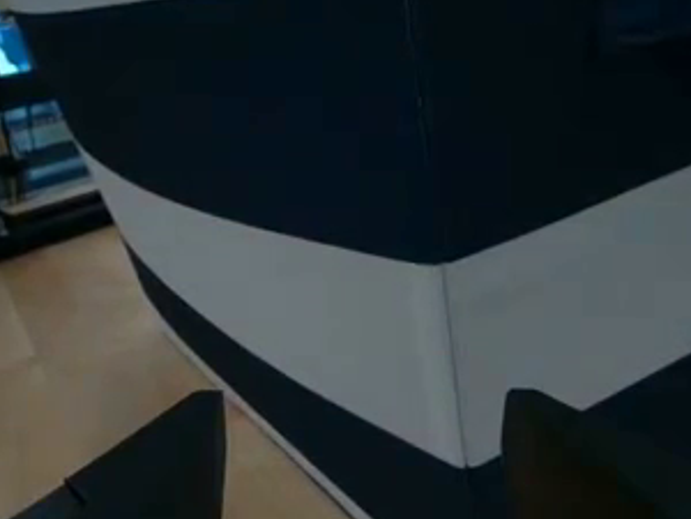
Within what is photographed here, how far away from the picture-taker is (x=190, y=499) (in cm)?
8.1

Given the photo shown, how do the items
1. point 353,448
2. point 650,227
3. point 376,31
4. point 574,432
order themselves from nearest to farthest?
1. point 574,432
2. point 376,31
3. point 650,227
4. point 353,448

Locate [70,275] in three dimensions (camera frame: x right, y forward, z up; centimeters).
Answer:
(-24.4, 64.6, -1.4)

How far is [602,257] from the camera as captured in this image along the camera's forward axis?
0.203 meters

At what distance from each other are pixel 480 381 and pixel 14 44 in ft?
1.480

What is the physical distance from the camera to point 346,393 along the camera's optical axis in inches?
9.56

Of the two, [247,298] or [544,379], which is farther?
[247,298]

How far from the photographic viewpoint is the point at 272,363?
286 mm

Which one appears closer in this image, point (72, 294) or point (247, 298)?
point (247, 298)

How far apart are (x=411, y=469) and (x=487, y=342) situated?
0.201 ft

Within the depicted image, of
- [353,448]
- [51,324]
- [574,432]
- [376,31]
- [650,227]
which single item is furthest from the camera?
[51,324]

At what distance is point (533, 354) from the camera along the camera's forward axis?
0.205m

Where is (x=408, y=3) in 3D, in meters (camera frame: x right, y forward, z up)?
(0.012, 0.145, 0.048)

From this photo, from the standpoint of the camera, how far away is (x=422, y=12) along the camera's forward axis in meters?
0.148

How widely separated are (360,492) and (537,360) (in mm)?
105

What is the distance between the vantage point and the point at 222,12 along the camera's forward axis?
0.188m

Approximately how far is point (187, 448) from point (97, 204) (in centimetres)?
71.5

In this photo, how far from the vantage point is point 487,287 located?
18.6 cm

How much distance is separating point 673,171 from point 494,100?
6.9 centimetres

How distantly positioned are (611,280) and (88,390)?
0.346 meters

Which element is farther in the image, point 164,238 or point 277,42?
point 164,238

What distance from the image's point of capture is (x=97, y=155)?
32.0cm

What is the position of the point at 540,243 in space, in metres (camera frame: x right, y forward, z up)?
(0.048, 0.189, 0.004)
